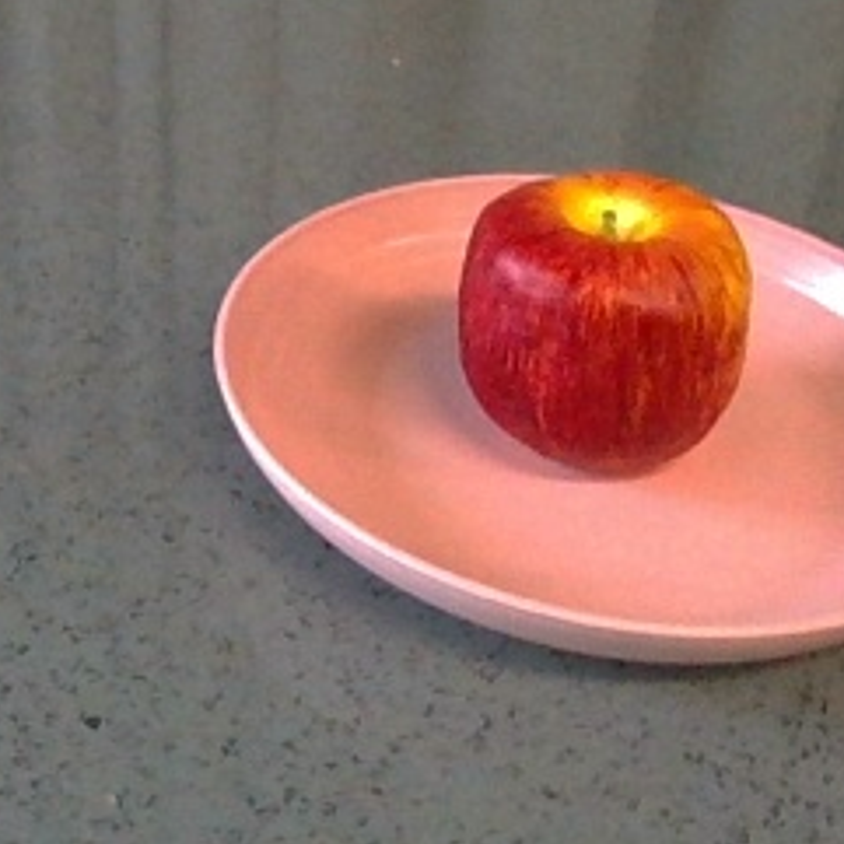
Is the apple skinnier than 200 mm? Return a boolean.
True

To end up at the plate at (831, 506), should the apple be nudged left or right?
Right

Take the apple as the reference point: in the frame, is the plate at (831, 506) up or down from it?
Down

